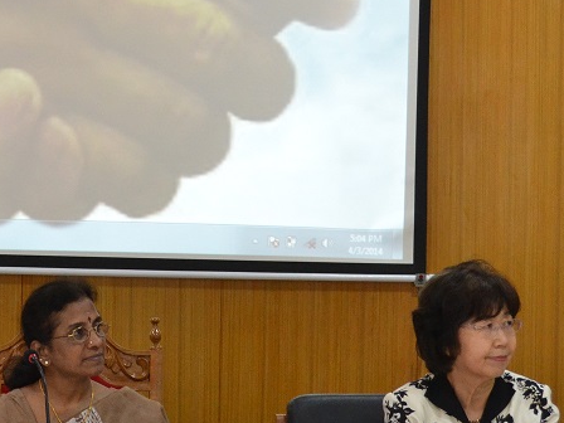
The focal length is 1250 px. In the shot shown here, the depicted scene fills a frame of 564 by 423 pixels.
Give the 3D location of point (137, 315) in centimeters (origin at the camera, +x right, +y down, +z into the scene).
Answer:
(-47, 34, 412)

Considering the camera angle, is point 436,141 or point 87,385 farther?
point 436,141

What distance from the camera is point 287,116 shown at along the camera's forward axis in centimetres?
412

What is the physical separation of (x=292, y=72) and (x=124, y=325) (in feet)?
3.27

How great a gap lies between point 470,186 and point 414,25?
58 cm

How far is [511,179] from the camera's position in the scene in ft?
14.3

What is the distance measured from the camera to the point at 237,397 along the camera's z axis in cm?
421

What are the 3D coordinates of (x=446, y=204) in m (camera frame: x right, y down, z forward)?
(0.55, -0.03, 4.32)

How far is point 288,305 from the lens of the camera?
4229 millimetres

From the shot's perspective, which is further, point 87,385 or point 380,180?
point 380,180

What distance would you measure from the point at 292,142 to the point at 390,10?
55 cm

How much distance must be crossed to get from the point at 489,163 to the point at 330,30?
713mm

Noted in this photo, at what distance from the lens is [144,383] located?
11.5ft

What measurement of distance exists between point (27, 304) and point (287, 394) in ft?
4.81

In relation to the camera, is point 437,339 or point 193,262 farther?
point 193,262

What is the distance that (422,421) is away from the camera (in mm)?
2886

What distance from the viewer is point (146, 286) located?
4.12 m

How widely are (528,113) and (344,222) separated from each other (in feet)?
2.45

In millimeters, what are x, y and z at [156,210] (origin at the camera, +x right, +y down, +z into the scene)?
(-406, -1, 4056)

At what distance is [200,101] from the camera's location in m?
4.06

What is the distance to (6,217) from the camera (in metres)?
3.98
